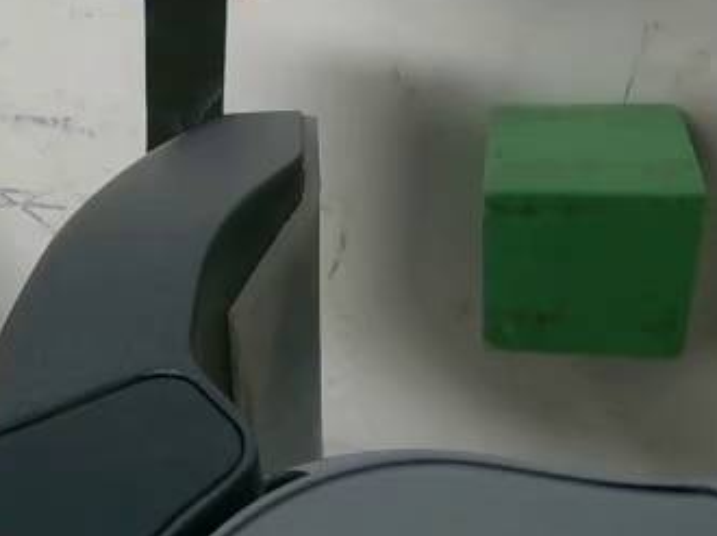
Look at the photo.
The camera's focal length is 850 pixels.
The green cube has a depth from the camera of 15.3cm.
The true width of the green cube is 3.8cm.
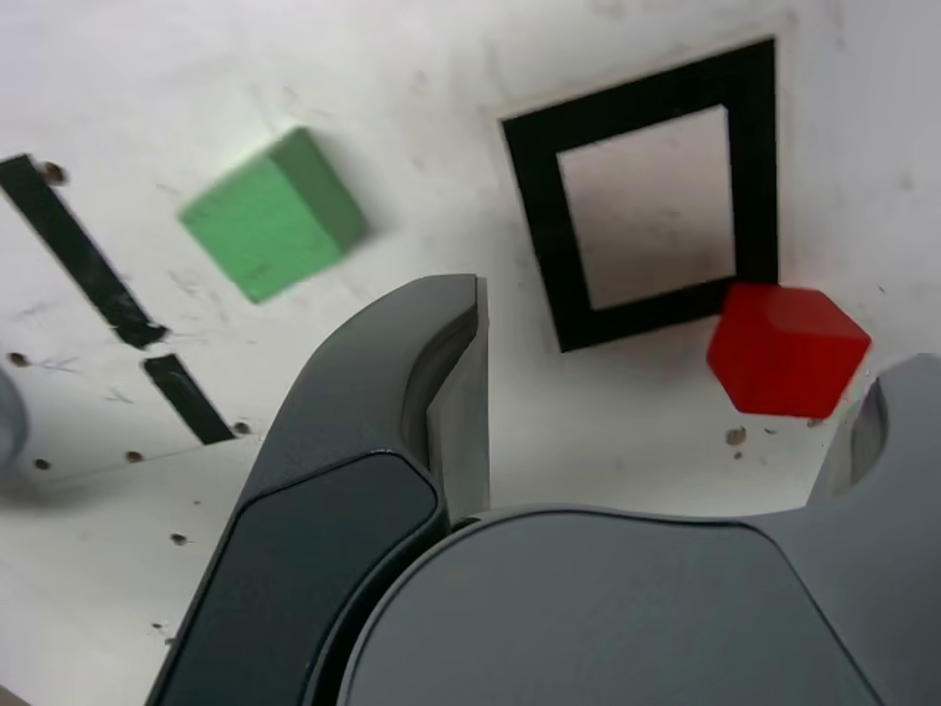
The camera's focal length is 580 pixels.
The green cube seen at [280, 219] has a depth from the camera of 18.8cm.
